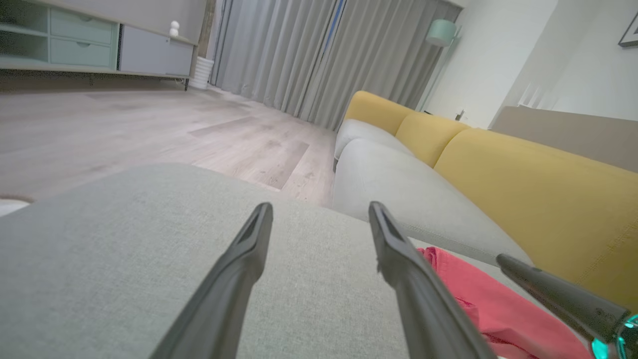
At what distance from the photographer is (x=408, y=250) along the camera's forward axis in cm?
7.6

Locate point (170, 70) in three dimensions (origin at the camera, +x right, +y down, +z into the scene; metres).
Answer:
(-1.382, -1.119, 2.225)

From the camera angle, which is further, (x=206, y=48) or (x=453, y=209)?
(x=206, y=48)

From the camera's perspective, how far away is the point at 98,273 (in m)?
0.191

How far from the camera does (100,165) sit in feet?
3.044

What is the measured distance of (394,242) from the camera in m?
0.081

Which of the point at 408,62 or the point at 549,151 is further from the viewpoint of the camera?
the point at 408,62

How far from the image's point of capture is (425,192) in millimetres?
811

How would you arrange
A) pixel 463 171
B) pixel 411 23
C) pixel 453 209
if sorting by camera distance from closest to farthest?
pixel 453 209
pixel 463 171
pixel 411 23

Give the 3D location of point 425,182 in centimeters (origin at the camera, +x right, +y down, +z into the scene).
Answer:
(41.9, -3.0, 95.0)

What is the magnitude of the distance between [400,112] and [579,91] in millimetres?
1460

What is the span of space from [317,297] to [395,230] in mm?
180

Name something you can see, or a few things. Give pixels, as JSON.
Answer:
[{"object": "garment", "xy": [478, 299]}]

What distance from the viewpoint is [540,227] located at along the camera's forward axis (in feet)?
2.484

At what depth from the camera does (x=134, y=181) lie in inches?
13.03

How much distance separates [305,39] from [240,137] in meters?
2.226

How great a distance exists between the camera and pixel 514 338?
0.216 metres

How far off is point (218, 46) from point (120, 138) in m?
2.868
